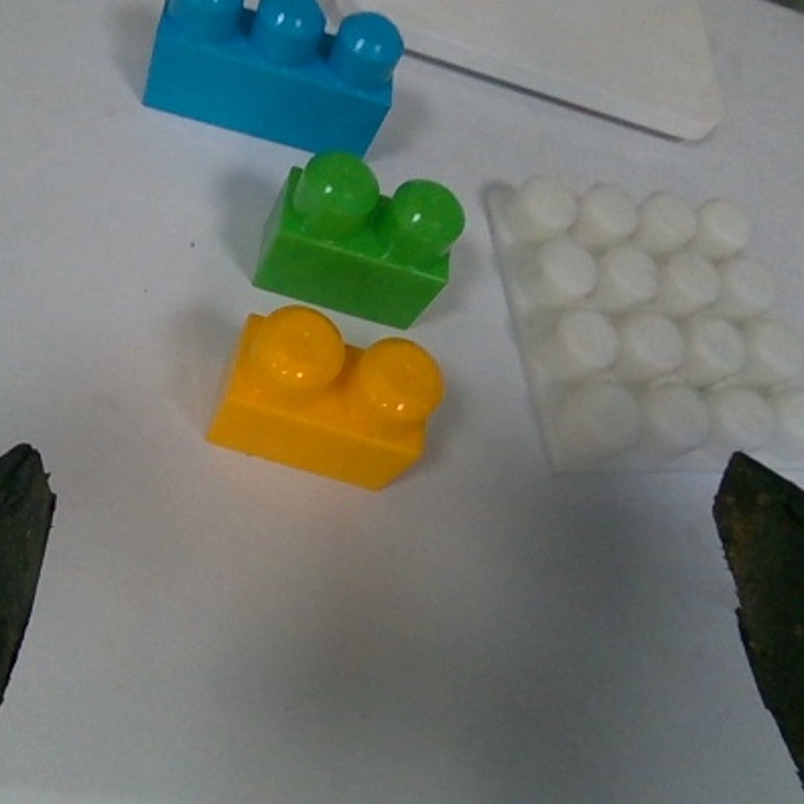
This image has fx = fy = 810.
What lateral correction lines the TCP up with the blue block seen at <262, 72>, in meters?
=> left: 0.023 m
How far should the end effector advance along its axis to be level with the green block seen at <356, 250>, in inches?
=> 7.0 in
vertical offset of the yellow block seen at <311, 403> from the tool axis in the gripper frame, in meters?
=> down: 0.073 m
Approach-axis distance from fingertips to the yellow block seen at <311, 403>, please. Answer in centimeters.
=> 11.9 cm
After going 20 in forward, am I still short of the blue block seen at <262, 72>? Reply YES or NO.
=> NO
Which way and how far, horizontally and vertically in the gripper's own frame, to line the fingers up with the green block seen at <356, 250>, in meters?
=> right: 0.010 m / down: 0.050 m
